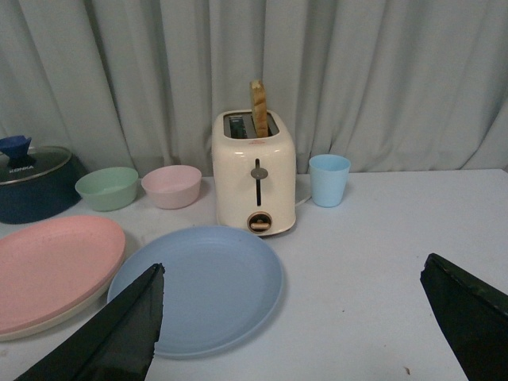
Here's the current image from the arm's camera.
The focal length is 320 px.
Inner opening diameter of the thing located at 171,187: 11.4 cm
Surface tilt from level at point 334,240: 0°
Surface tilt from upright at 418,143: 6°
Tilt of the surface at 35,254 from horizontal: 3°
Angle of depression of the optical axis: 30°
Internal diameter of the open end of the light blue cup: 8.0 cm
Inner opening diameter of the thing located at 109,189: 10.9 cm
